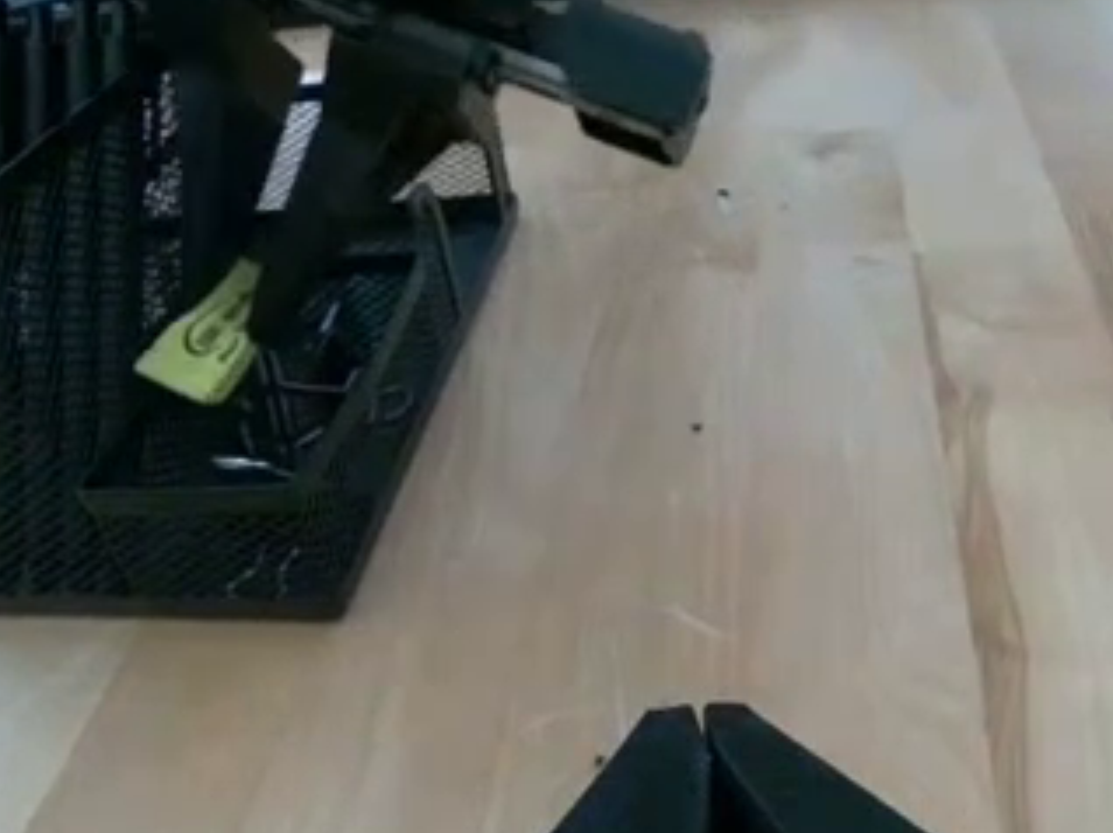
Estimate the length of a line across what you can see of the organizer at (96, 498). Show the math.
Real size ~ 12.3 cm
Edge pixels: (104, 614), (117, 78)
Size in pixels = sqrt((117 - 104)**2 + (614 - 78)**2) = 536 px
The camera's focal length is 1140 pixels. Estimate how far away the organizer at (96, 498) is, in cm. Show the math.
Depth = focal length * real size / size in pixels = 1140 * 12.3 / 536 = 26.2 cm
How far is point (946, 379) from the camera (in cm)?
28.7
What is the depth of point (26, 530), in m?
0.26
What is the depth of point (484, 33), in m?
0.24
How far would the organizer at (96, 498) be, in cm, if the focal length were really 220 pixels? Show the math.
Depth = focal length * real size / size in pixels = 220 * 12.3 / 536 = 5.0 cm
